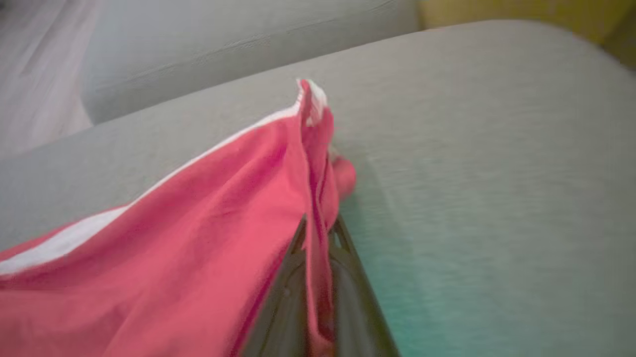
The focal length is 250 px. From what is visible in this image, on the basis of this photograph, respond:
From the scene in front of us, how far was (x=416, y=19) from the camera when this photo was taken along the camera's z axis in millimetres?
365

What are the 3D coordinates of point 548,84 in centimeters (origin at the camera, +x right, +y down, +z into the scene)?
(18.4, -9.2, 18.7)

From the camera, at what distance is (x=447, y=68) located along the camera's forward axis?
0.21 metres

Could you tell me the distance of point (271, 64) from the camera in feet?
1.14

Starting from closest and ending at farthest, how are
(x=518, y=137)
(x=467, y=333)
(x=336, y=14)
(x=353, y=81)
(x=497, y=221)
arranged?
1. (x=467, y=333)
2. (x=497, y=221)
3. (x=518, y=137)
4. (x=353, y=81)
5. (x=336, y=14)

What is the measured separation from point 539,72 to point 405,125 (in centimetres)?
13.0

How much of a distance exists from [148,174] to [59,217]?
0.09 m

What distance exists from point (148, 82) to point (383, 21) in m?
0.35

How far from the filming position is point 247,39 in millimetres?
335

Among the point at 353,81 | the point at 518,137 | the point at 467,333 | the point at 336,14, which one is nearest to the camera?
the point at 467,333

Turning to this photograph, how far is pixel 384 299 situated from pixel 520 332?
0.222ft

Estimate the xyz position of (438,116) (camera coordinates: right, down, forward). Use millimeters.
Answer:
(90, -62, 183)

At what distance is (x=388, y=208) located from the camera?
15.5 cm

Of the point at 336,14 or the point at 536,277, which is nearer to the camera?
the point at 536,277

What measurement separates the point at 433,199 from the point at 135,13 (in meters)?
0.55

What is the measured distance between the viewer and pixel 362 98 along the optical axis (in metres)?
0.20

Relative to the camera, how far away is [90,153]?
0.771 feet

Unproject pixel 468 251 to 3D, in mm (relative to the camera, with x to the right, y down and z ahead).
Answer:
(85, 30, 137)

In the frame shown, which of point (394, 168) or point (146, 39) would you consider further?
point (146, 39)

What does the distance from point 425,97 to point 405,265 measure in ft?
0.45

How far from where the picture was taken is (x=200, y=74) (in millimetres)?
347

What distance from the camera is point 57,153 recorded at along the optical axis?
250 millimetres

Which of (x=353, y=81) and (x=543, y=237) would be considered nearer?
(x=543, y=237)
